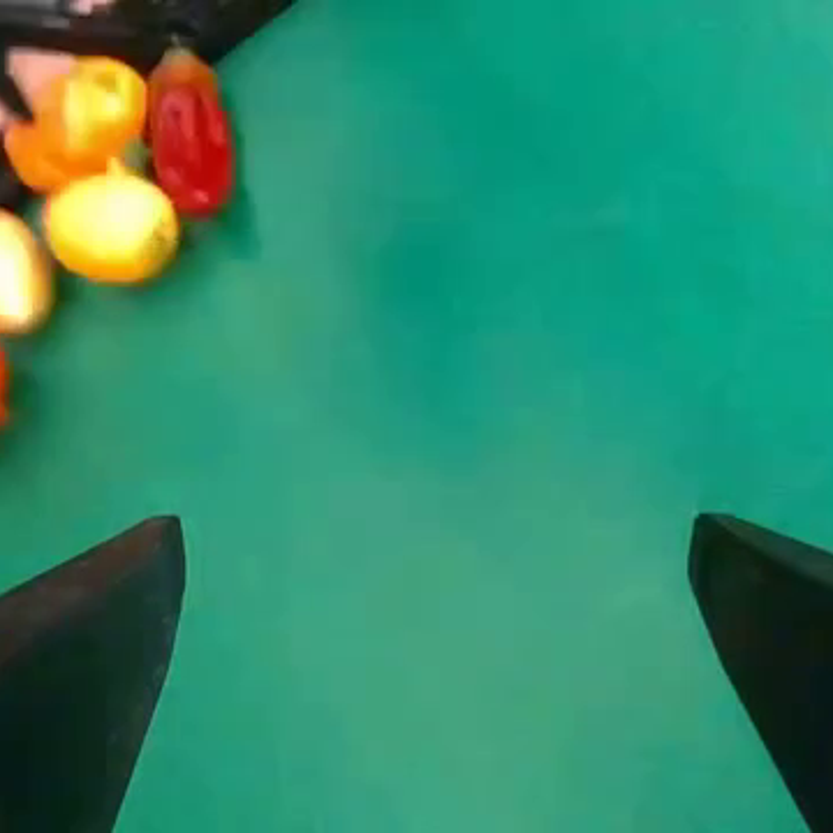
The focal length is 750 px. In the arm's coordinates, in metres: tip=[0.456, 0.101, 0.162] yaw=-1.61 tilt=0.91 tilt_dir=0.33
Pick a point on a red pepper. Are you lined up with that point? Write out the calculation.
Red pepper: at (188, 126)
Going straight down, the gripper lands at: (632, 687)
Error right in the image ≈ -0.190 m
Error up in the image ≈ 0.302 m
Image right, in the arm's axes = (cos(yaw), sin(yaw)) = (cos(-1.61), sin(-1.61)) = (-0.039, -0.999)
Image up, in the arm's axes = (-sin(yaw), cos(yaw)) = (0.999, -0.039)
Move = error right × image right + error up × image up = -0.190 × (-0.039, -0.999) + 0.302 × (0.999, -0.039) = (0.309, 0.178) m
Goal = tip + move = (0.456, 0.101) + (0.309, 0.178) = (0.765, 0.279) m
Distance to move = √(0.309² + 0.178²) = 0.357 m
Lined up (within 0.02 m)? 0.357 ≥ 0.02, so no
